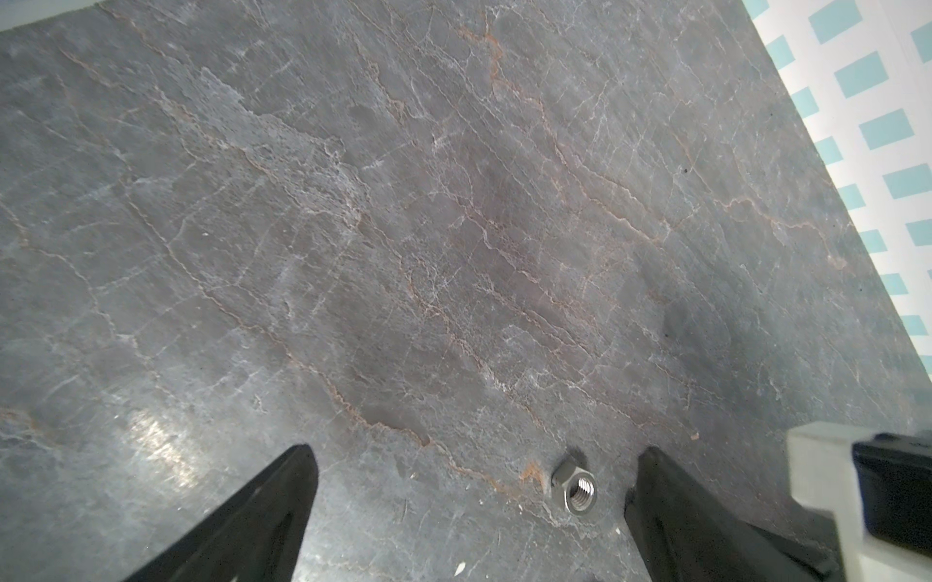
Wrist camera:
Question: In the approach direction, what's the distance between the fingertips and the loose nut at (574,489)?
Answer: 5.9 cm

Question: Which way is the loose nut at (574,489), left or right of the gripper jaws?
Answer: right

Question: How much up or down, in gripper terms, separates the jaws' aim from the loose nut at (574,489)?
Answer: 10.3 cm down

